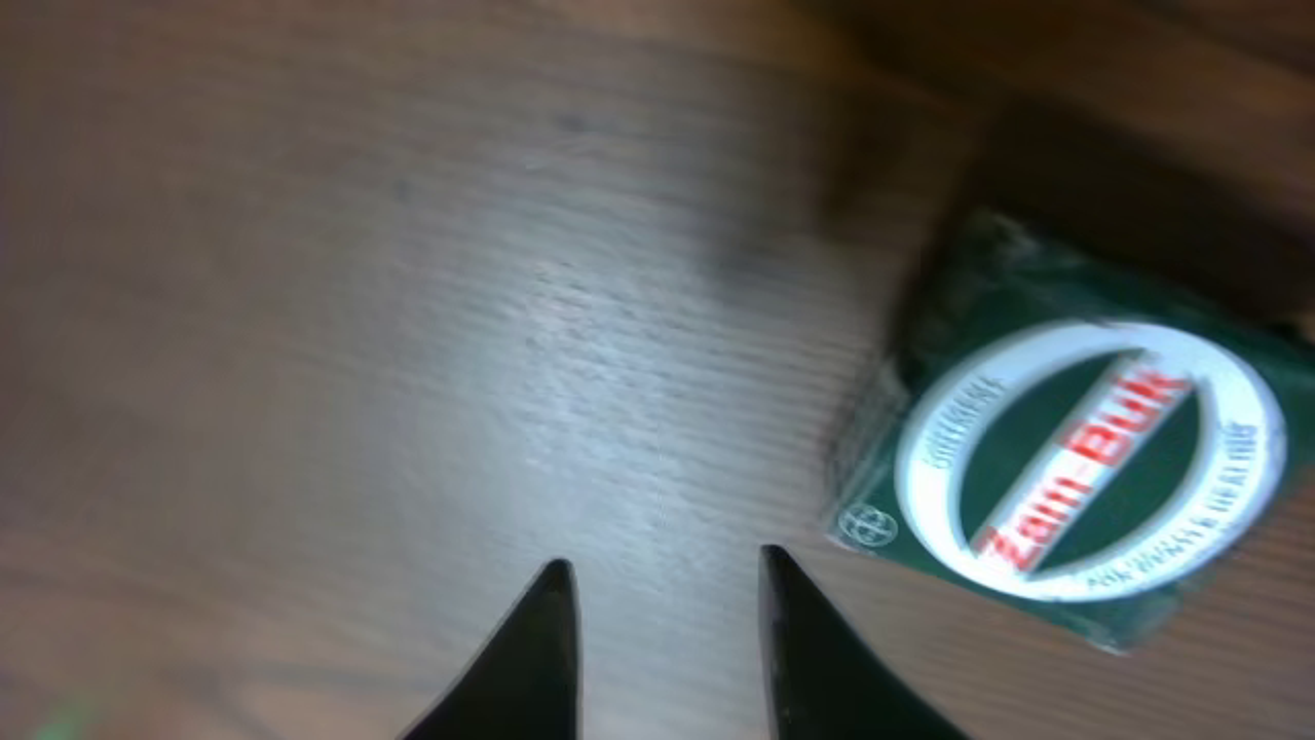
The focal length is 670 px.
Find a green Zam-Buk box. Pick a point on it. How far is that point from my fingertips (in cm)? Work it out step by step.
Where the fingertips would meet: pixel (650, 612), depth ≈ 9.5 cm
Green Zam-Buk box: pixel (1083, 445), depth ≈ 11.3 cm
Ahead = object depth - fingertip depth = 11.3 - 9.5 = 1.8 cm
Right of the fingertips ≈ 7.4 cm
Down from the fingertips ≈ -2.2 cm
Distance = sqrt(ahead^2 + right^2 + down^2) = sqrt(1.8^2 + 7.4^2 + (-2.2)^2) = 7.9 cm
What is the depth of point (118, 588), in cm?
20.7
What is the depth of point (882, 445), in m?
0.121
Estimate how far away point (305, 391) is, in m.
0.162
